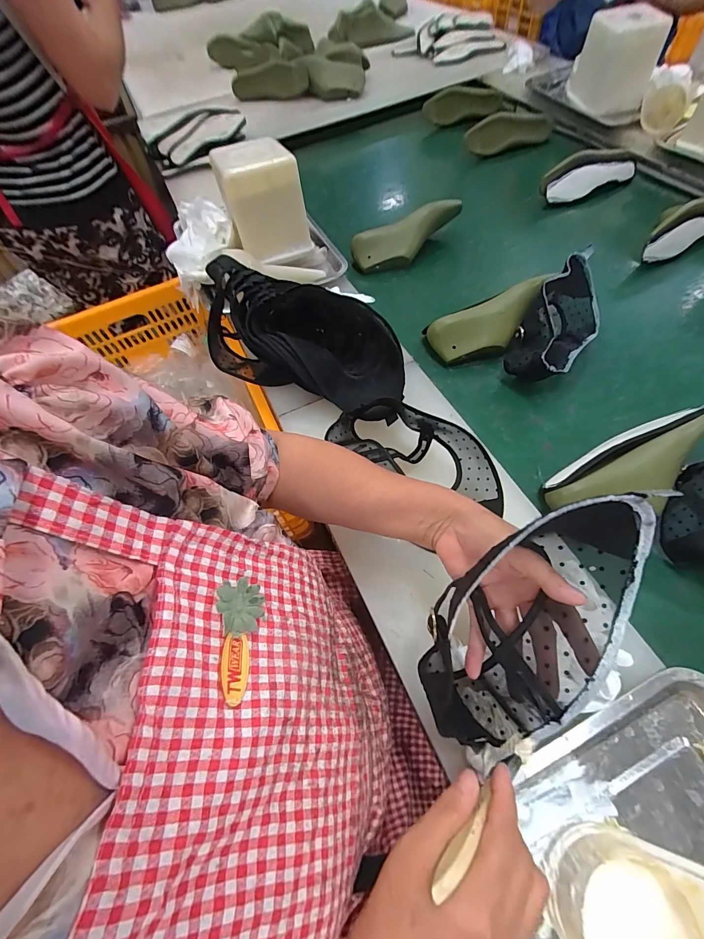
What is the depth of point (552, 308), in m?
0.59
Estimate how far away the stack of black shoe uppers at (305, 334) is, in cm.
60.1
